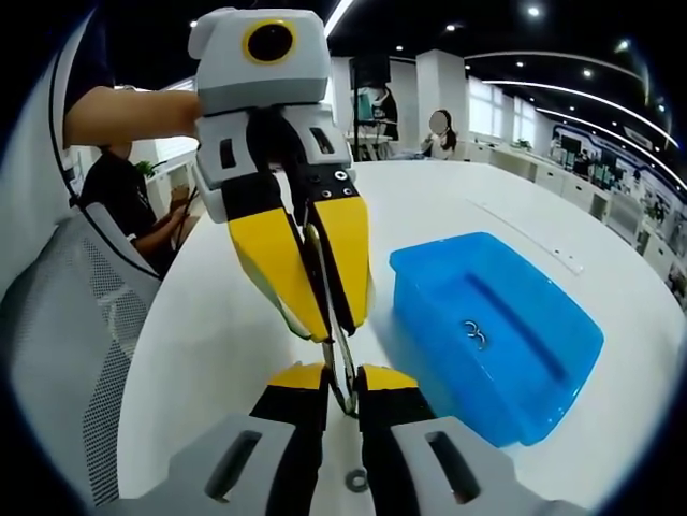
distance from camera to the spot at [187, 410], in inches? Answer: approximately 4.3 in
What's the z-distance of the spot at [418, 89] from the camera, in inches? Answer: approximately 137.5 in
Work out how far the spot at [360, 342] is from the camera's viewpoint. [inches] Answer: approximately 6.7 in
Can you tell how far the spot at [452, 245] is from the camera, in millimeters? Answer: approximately 193 mm
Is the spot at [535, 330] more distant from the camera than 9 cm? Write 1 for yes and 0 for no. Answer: 1
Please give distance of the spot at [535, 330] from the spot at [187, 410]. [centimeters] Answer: approximately 29.4 cm
